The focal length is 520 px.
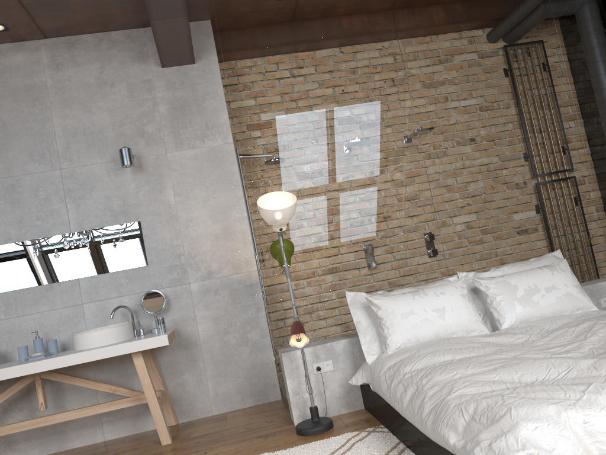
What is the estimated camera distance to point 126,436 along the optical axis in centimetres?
418

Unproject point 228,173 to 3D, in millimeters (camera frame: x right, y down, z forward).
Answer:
(-649, -464, 4552)

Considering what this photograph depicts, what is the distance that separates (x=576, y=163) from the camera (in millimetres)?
4345

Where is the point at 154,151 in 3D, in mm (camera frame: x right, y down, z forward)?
(-1270, -649, 4477)

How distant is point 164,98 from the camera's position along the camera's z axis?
454 centimetres

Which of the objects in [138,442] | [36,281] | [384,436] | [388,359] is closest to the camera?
[384,436]

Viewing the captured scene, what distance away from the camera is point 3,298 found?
418cm

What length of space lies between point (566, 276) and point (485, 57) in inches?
74.9

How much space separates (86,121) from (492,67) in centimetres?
342

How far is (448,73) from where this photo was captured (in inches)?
168

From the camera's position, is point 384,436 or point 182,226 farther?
point 182,226

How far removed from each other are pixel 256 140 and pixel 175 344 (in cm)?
180

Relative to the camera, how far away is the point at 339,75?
4126 millimetres

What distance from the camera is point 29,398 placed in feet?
13.6

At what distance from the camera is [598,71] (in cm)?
493

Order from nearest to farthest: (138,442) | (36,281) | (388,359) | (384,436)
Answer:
(384,436) < (388,359) < (138,442) < (36,281)

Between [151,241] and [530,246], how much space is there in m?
3.10

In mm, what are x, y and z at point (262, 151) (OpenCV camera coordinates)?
(-307, -571, 3970)

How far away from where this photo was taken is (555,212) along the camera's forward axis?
4.27 m

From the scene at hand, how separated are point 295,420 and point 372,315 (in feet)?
2.93

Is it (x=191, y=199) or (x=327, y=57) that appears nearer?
(x=327, y=57)

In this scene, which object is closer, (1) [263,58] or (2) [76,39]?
(1) [263,58]

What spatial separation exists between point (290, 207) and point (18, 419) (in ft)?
9.21
